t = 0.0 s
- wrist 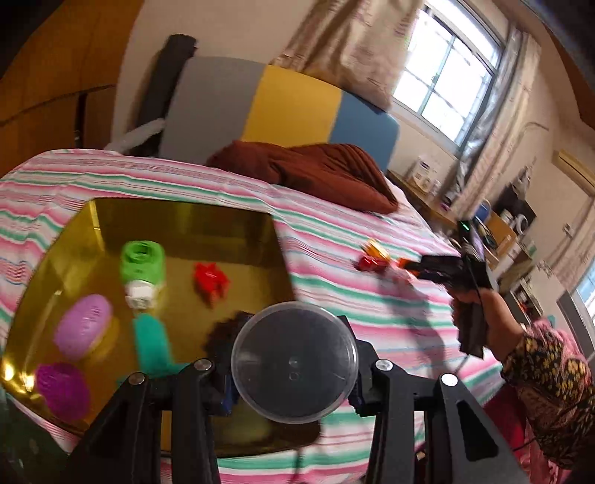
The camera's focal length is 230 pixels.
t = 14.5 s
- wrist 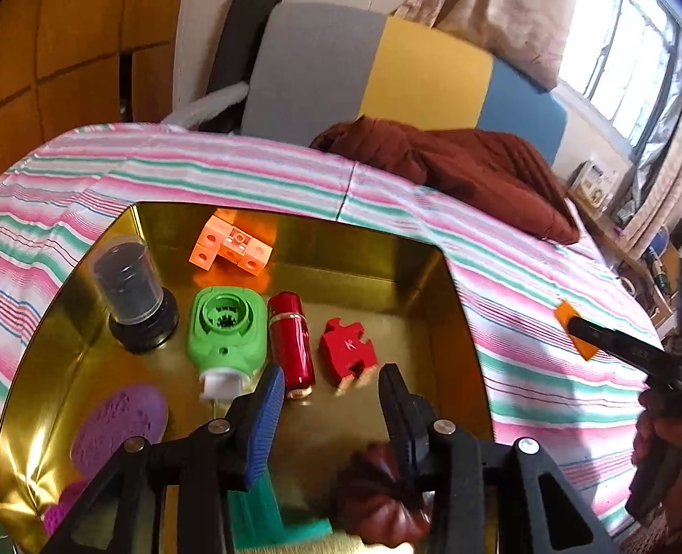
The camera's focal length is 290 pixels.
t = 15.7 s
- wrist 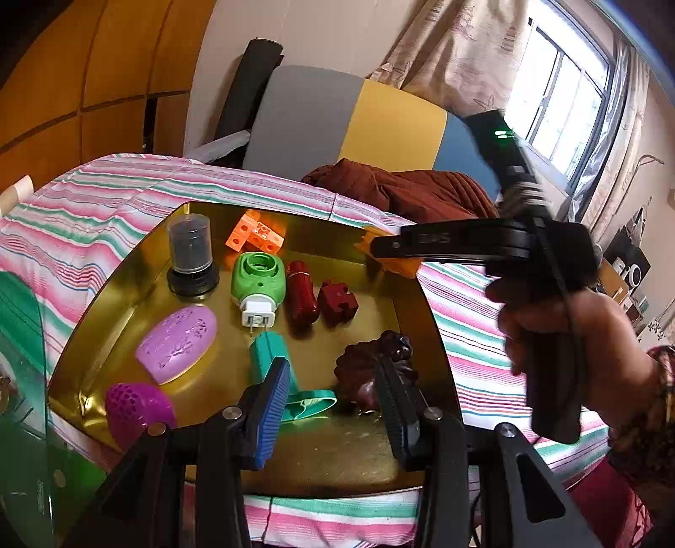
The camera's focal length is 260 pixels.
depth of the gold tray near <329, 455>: 167 mm
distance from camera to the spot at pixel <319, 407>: 177 mm
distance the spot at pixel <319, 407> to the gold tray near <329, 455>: 39 mm
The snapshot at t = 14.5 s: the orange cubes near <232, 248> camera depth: 221 mm
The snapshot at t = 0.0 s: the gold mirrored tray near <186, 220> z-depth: 292 mm
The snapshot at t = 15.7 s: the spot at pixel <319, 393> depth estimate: 163 mm
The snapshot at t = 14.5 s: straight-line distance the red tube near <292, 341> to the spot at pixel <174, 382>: 88 mm
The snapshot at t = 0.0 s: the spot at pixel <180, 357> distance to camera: 185 mm
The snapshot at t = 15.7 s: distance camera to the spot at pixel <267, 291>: 220 mm
